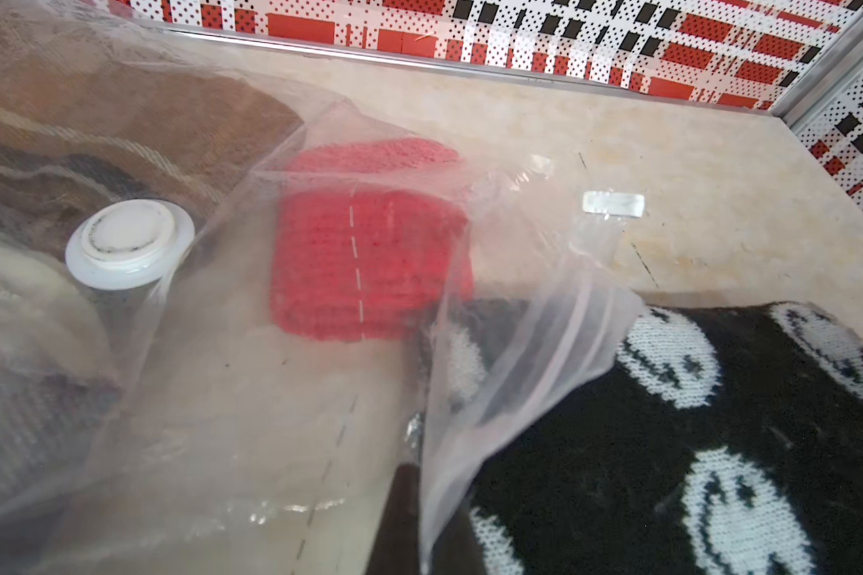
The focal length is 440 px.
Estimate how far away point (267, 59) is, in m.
0.428
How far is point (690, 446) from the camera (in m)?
0.213
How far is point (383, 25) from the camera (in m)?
0.484
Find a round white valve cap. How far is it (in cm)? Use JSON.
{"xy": [128, 244], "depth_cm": 20.7}
